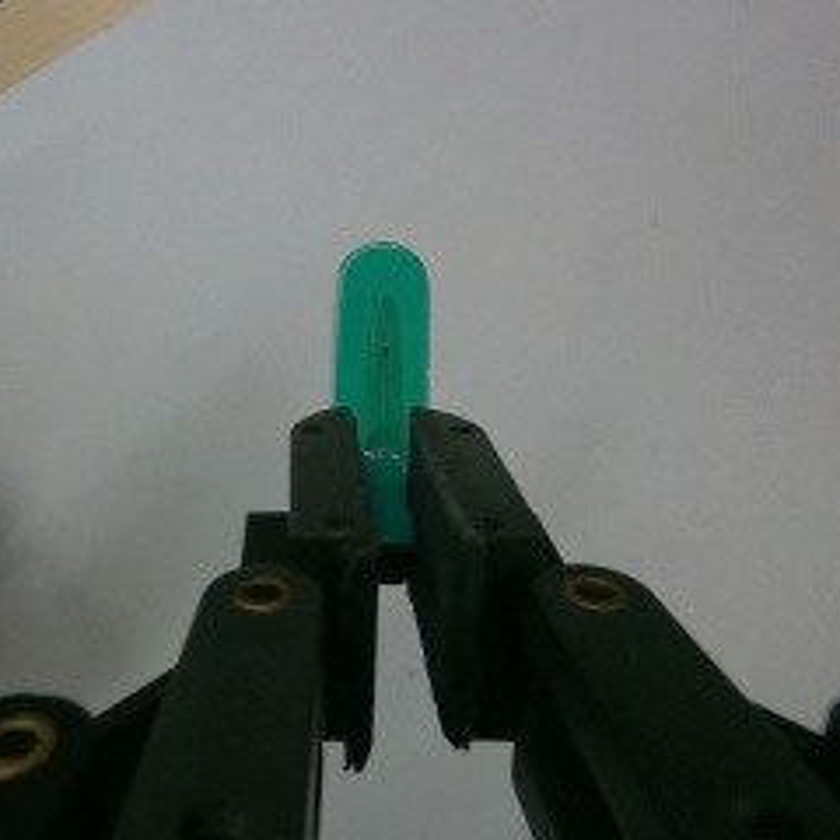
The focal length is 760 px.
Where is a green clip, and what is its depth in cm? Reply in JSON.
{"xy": [383, 330], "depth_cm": 13.2}
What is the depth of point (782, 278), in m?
0.23
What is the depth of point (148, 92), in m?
0.31
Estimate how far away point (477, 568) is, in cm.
7.6
